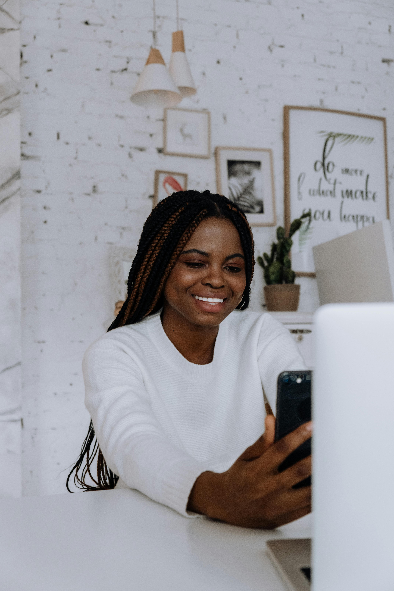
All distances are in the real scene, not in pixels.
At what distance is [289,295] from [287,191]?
2.05ft

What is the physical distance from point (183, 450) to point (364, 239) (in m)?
1.43

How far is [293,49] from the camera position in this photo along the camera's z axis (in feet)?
9.03

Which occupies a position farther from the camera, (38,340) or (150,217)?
(38,340)

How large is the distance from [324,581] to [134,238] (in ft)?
7.32

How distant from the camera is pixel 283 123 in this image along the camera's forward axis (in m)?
2.73

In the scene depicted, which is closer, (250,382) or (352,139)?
(250,382)

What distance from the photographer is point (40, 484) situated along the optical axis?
2.33 metres

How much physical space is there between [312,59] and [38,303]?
6.38ft

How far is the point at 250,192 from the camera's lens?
2.67 m

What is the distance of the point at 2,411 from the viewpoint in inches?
77.5

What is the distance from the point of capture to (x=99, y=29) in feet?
8.15

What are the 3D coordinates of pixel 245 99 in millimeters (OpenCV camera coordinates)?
(252, -1028, 2676)

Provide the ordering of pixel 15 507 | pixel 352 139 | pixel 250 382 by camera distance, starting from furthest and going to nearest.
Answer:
pixel 352 139
pixel 250 382
pixel 15 507

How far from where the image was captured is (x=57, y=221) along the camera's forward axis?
2.41 meters

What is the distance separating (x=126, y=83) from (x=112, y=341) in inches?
73.6

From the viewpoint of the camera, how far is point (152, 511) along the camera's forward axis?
0.66m

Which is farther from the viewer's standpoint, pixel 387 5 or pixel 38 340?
pixel 387 5

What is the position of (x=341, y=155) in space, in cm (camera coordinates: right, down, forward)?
(80, -77, 282)

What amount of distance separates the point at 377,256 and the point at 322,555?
6.10 feet

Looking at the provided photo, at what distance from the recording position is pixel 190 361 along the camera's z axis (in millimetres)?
1188

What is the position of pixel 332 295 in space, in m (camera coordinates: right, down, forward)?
(0.66, 0.00, 2.50)

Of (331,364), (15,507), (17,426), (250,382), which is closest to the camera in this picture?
(331,364)
